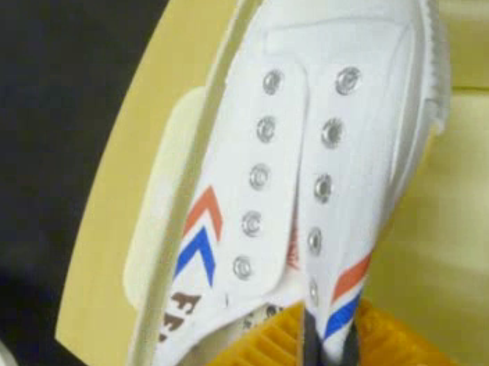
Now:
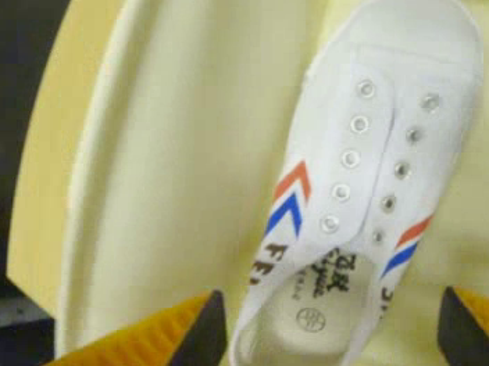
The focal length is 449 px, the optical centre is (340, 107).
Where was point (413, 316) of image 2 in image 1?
out of view
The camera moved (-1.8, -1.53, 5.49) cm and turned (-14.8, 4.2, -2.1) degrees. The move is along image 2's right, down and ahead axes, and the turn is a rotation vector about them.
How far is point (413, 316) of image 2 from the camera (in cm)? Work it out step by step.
In image 1: out of view, so can't triangulate
Depth ≈ 22.3 cm
